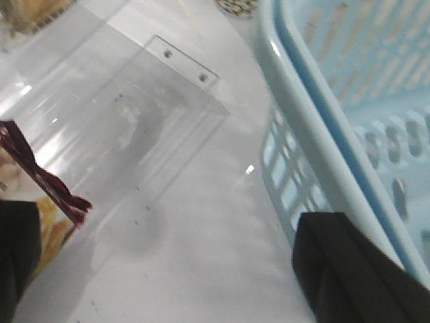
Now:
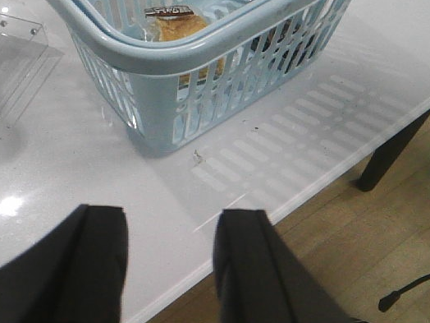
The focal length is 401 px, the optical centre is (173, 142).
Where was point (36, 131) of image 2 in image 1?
[179, 223]
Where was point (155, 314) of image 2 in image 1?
out of view
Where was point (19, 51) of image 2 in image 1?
[178, 94]
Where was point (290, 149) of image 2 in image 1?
out of view
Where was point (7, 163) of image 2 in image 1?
[136, 261]
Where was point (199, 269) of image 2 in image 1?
out of view
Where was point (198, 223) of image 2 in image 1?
out of view
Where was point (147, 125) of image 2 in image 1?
hidden
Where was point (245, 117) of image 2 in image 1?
out of view
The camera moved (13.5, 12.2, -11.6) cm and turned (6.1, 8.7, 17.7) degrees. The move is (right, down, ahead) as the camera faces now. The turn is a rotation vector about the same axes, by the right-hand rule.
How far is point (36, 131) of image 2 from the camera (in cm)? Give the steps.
Match in image 1: (179, 223)
Lens distortion: small
Corrected for the turn = (179, 223) rotated by (-6.1, -8.7, -17.7) degrees = (150, 272)
Parallax in y = 272 - 131 = 141 px
Pixels from centre = 272 - 142 = 130 px
Depth = (focal length × move down - pixels from centre × move ahead) / parallax = (401 × 12.2 - 130 × (-11.6)) / 141 = (4892.2 - (-1508)) / 141 = 6400.2 / 141 = 45.4 cm
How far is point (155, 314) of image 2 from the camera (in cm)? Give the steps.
Match in image 1: out of view, so can't triangulate
Estimated depth ≈ 35.3 cm
